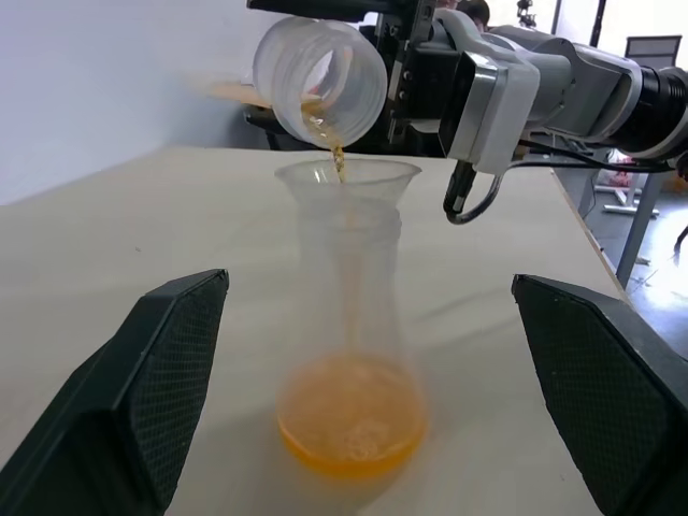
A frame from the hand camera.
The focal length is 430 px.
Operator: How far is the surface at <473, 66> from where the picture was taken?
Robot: Approximately 6.7 in.
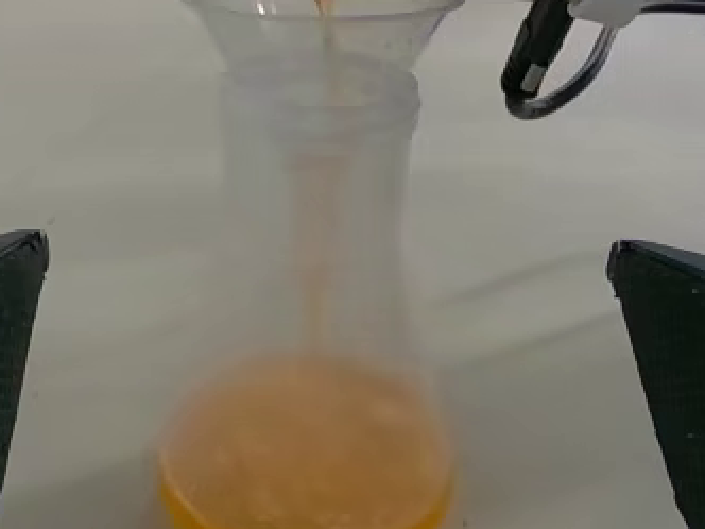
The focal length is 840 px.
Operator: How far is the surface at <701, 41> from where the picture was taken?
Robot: Approximately 24.4 in.
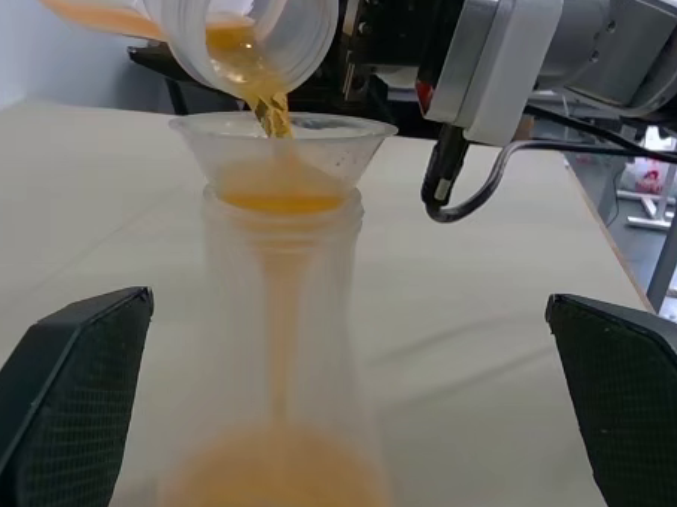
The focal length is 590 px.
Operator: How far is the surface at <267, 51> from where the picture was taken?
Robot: Approximately 6.8 in.
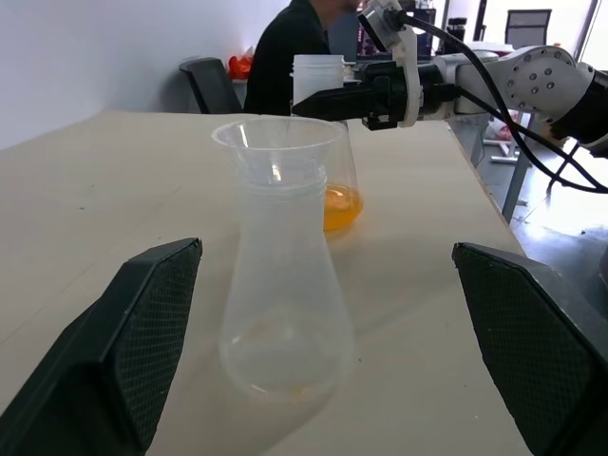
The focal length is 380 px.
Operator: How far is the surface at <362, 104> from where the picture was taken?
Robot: Approximately 11.5 in.
